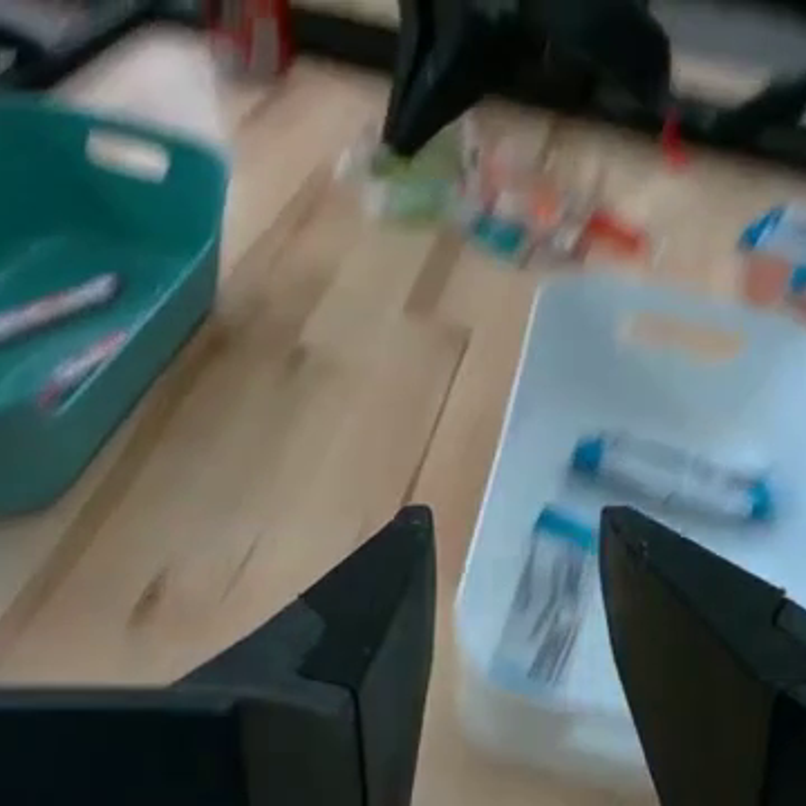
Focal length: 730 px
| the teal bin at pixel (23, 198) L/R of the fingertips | left |
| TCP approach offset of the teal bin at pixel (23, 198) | 31.0 cm |
